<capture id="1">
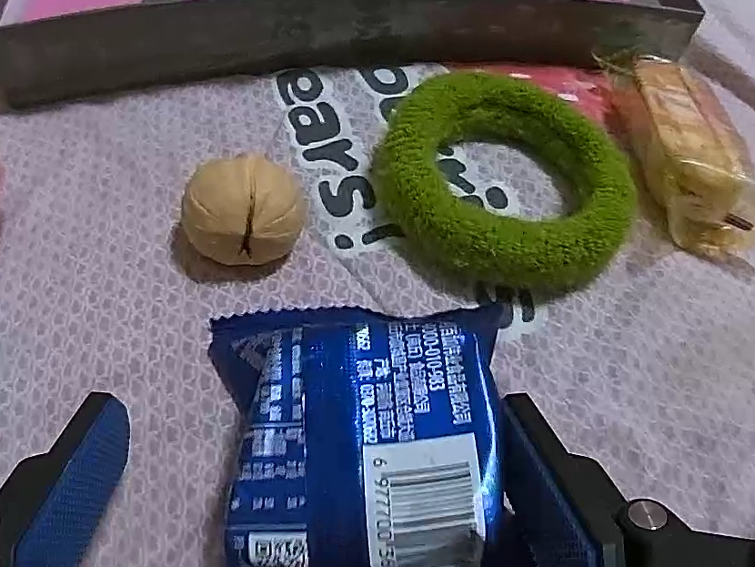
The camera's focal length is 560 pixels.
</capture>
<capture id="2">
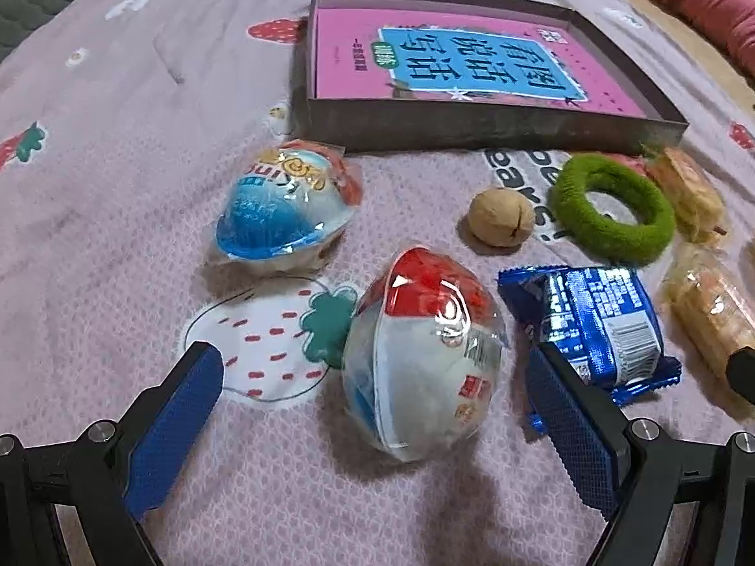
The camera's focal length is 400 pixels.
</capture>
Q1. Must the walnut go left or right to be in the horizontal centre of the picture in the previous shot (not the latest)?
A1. right

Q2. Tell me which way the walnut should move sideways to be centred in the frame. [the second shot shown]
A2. left

